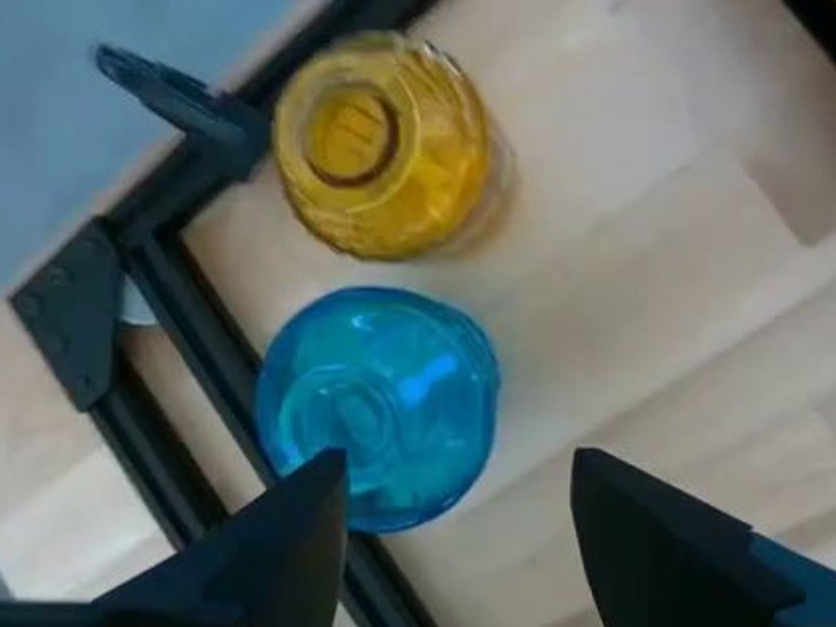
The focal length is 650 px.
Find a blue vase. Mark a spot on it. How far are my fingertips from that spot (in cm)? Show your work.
Where the fingertips would meet: at (458, 474), depth ≈ 11.0 cm
Blue vase: at (378, 385), depth ≈ 17.1 cm
Forward = object depth − fingertip depth = 17.1 − 11.0 = 6.1 cm
Right of the fingertips ≈ -1.6 cm
Down from the fingertips ≈ -1.3 cm
Distance = √(forward² + right² + down²) = √(6.1² + (-1.6)² + (-1.3)²) = 6.4 cm
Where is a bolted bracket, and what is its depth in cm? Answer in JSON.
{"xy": [64, 302], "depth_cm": 26.8}
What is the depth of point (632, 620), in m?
0.084
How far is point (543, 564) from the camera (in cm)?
25.1
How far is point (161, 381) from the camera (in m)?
0.284
